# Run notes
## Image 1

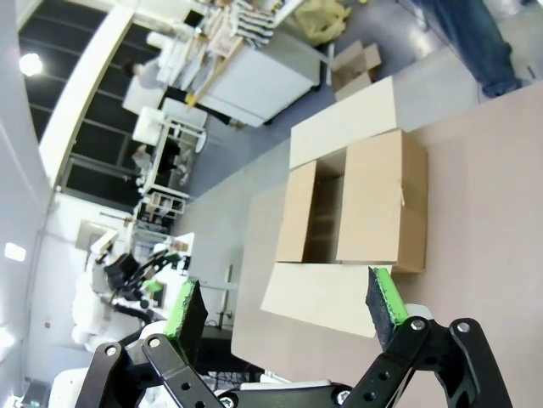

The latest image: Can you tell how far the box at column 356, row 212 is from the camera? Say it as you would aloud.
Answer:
fifty-seven centimetres
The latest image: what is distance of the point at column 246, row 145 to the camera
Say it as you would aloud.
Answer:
three hundred fifty-four centimetres
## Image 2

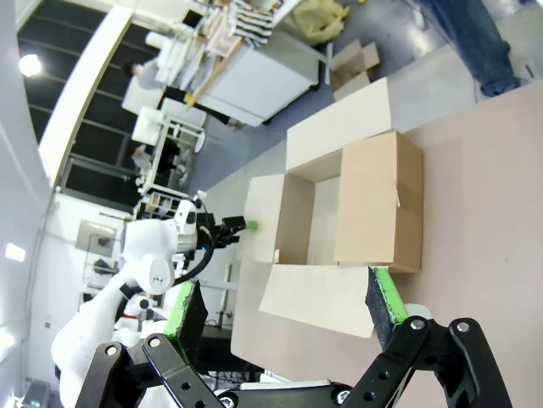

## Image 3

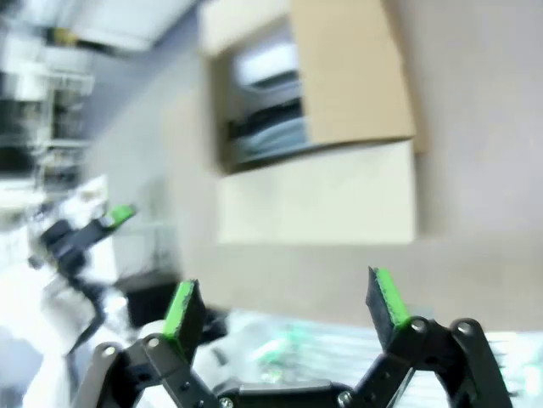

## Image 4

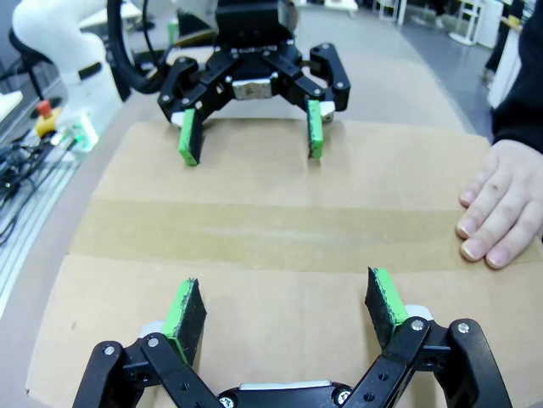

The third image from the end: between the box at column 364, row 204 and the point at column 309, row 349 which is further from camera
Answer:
the point at column 309, row 349
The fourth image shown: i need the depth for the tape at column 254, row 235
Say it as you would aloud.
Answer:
eighteen centimetres
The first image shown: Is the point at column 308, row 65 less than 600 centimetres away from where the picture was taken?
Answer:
yes
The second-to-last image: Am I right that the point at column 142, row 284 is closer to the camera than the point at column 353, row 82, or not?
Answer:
no
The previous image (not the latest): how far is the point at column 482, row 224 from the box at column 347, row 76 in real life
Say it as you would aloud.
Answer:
twenty-eight centimetres
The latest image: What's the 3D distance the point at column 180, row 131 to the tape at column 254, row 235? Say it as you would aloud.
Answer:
thirteen centimetres
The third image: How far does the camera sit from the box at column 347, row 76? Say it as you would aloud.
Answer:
thirty-eight centimetres
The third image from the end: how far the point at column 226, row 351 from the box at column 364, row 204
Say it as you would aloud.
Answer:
one hundred sixty-eight centimetres
